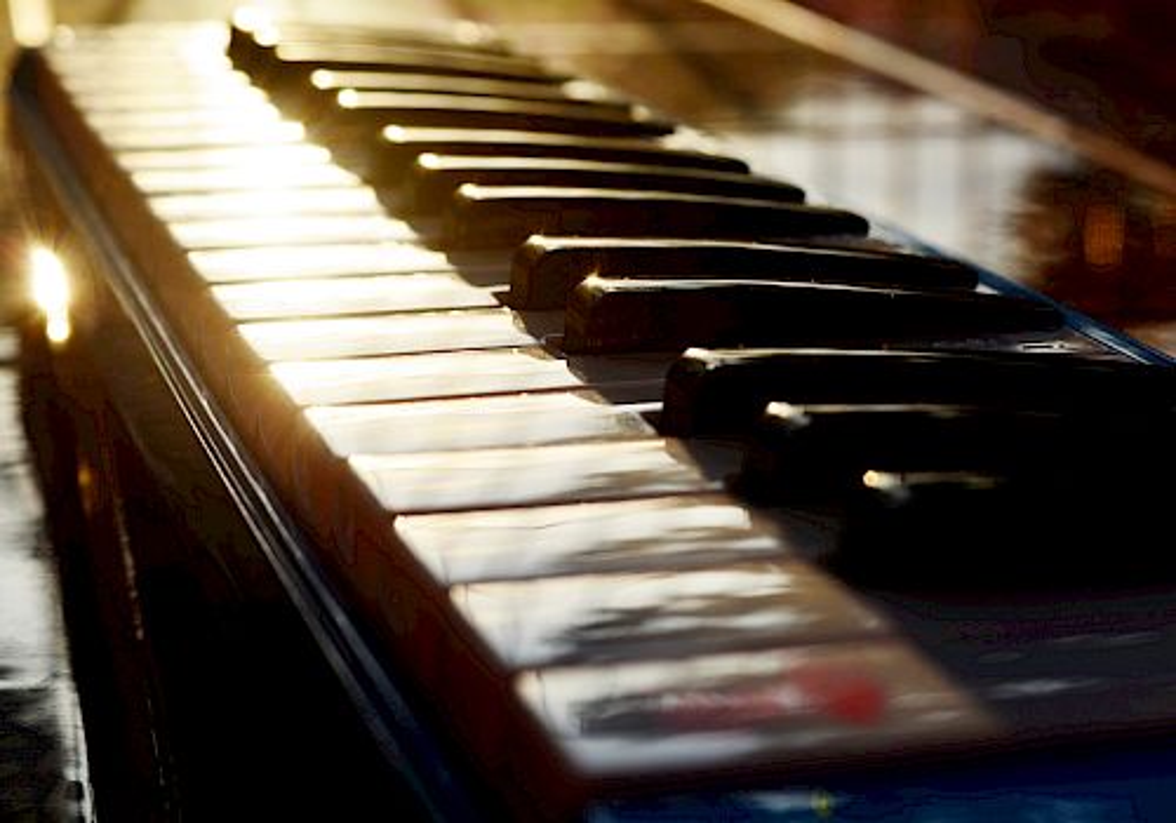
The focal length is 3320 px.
The black key @ 782,316 appears at a camera distance of 15.9 inches.
The additional distance from the camera to the point at 530,290, beyond the point at 443,478, is 2.9 inches.
The range from the camera to the point at 518,410 is 14.8 inches.
The distance from the camera to the point at 297,182 comes out to 19.4 inches.
